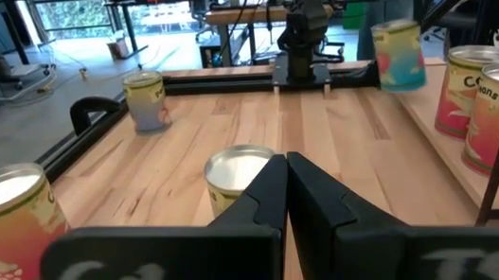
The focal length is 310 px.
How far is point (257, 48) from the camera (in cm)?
318.8
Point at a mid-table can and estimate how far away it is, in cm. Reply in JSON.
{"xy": [237, 163], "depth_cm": 27.4}
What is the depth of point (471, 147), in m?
0.315
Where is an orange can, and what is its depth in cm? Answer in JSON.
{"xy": [8, 210], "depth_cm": 24.9}
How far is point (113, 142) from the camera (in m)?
0.524
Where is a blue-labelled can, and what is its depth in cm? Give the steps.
Pixel: (399, 53)
Opposite edges: (394, 21), (406, 91)
Size in the image = sqrt((406 - 394)^2 + (91 - 21)^2) = 71 px
Physical size ≈ 10.6 cm
Depth = focal length * physical size / size in the image = 310 * 10.6 / 71 = 46.3 cm
